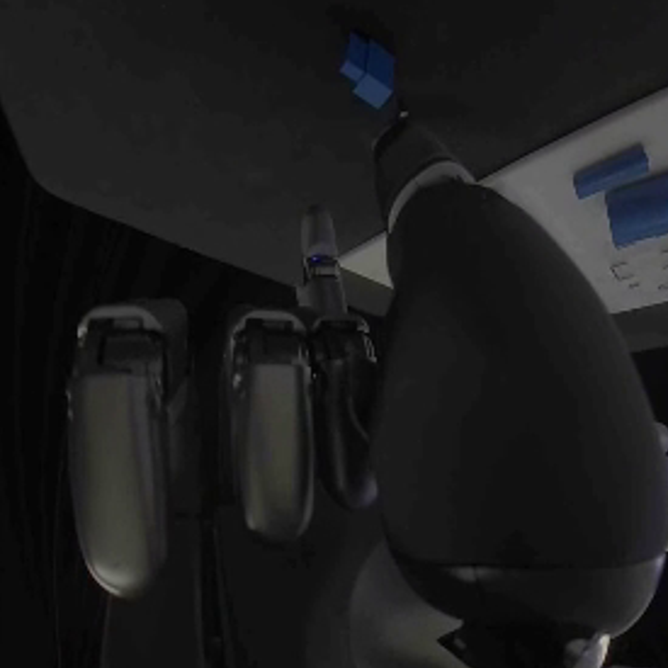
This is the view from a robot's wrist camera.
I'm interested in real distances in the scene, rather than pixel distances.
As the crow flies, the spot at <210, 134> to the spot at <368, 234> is 6 inches.
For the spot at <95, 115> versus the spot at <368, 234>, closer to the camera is the spot at <95, 115>.
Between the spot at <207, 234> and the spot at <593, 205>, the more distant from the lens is the spot at <207, 234>.
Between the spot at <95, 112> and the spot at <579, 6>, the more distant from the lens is the spot at <95, 112>.
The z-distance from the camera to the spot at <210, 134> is 8 inches.
